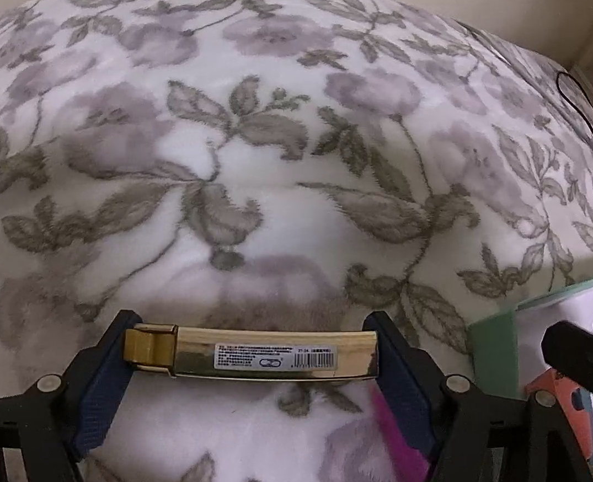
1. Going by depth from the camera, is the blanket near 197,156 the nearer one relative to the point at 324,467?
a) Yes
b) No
b
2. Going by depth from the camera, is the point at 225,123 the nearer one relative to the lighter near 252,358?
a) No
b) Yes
a
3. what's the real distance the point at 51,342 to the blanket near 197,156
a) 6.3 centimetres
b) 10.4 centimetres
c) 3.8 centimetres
b
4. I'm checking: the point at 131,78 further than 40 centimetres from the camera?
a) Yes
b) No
b
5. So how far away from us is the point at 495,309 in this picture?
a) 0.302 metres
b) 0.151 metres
b
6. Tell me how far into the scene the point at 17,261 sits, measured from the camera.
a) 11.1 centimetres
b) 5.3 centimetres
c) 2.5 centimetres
a
